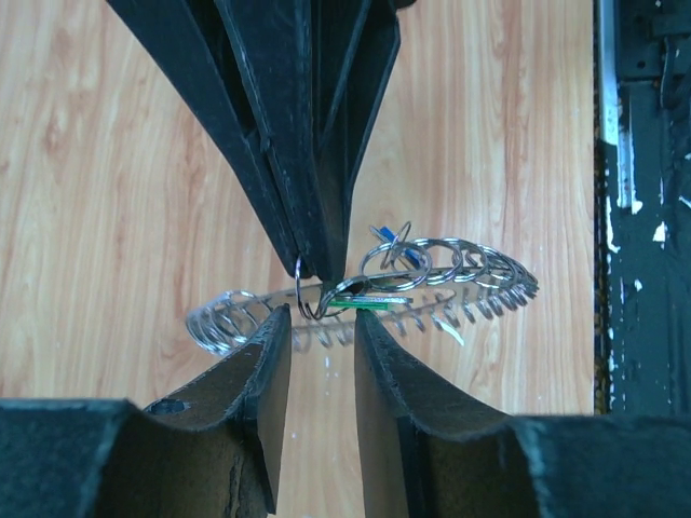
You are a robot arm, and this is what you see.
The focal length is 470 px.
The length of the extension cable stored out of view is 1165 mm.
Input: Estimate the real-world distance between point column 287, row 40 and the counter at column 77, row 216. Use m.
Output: 0.487 meters
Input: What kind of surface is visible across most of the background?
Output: A light wood-grain surface
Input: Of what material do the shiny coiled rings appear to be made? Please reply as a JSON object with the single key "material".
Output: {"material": "metal"}
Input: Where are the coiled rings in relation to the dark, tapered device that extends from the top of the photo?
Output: The coiled rings are at and just under the tip of the dark, tapered device.
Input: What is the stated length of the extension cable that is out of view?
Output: 1165 mm
